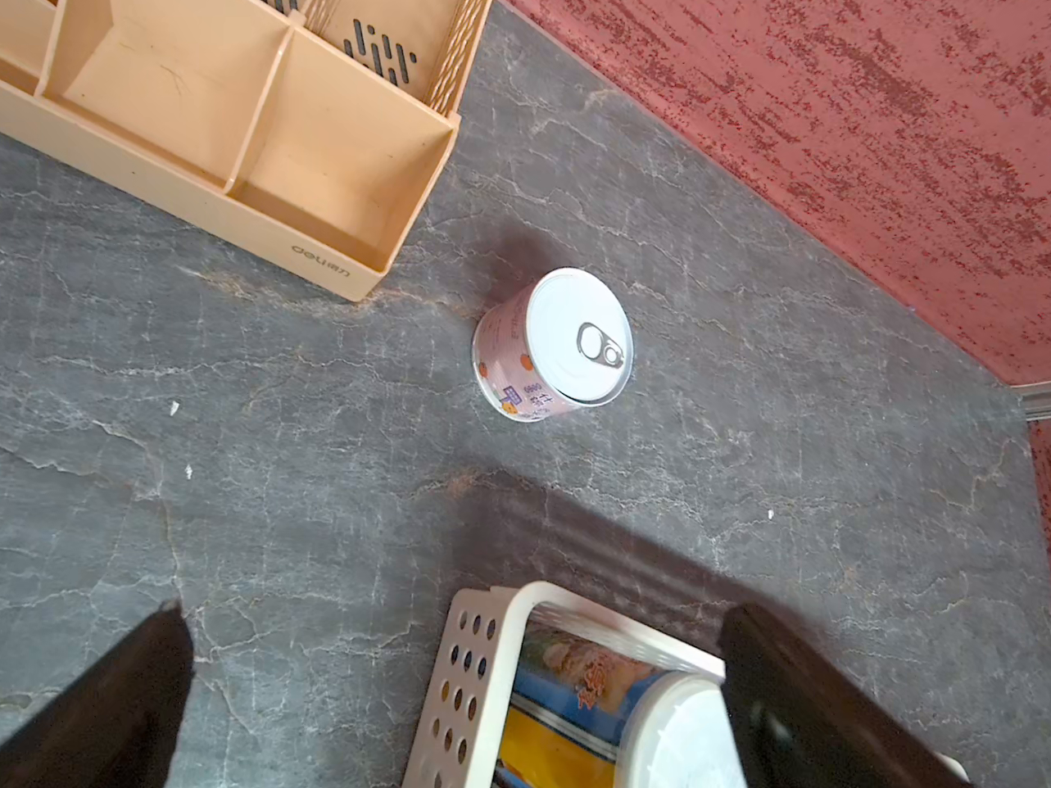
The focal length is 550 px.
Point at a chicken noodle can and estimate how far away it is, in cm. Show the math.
Pixel: (551, 343)
Edge pixels: (473, 363), (628, 325)
Span in pixels = √((628 - 473)² + (363 - 325)²) = 160 px
Physical span ≈ 9.5 cm
Distance = focal length · physical span / span in pixels = 550 · 9.5 / 160 = 32.7 cm
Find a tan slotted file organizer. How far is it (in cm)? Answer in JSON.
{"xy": [212, 26], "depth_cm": 24.7}
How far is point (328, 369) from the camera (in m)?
0.303
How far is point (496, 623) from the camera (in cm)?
23.0
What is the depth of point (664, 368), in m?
0.421
